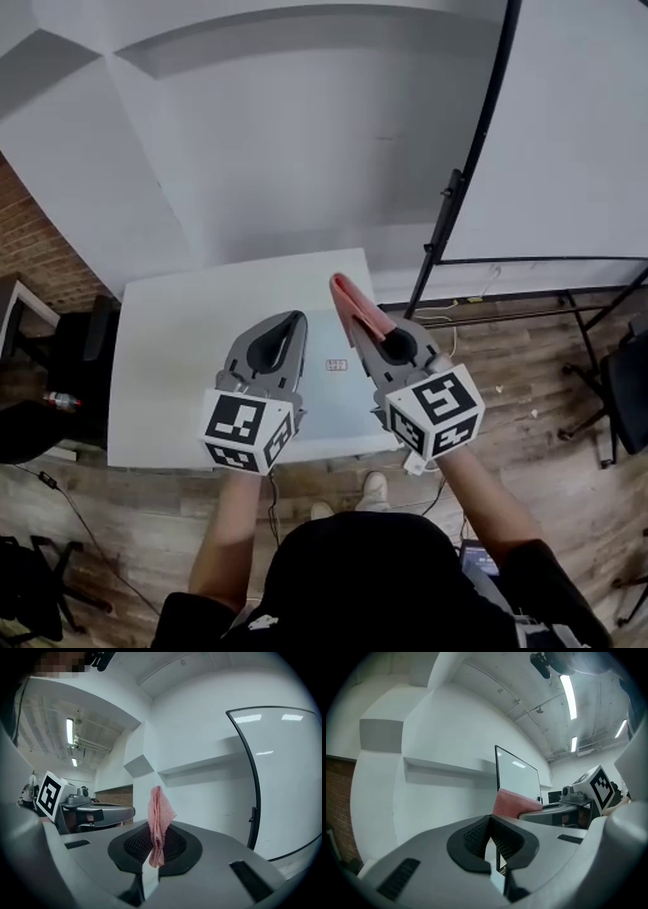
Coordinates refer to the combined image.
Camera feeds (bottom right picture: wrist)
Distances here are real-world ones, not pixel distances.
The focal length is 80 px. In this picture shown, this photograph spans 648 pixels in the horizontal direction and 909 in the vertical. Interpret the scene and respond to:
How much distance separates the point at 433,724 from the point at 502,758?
718 millimetres

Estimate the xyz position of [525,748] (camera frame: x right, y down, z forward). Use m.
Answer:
(0.915, -0.748, 1.673)

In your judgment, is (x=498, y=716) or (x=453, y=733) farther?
(x=498, y=716)

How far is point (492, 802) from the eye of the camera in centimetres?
93.1

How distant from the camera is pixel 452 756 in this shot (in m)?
0.57

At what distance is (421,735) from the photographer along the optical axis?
0.43m

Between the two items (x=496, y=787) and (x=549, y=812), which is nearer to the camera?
(x=549, y=812)

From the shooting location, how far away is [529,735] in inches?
84.39

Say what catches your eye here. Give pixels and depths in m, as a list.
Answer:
- cloth (512,802): 0.134 m

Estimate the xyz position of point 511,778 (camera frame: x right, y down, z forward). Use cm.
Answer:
(25.0, -0.4, 75.5)

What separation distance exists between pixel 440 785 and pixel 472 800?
1.127 ft

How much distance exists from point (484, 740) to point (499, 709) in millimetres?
1337

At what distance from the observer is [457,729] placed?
639mm

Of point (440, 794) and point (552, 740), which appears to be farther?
point (552, 740)

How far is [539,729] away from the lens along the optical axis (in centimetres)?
184.3

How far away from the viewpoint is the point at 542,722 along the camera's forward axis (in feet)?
5.17

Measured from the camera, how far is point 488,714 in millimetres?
1045

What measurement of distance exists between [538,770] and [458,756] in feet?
7.65
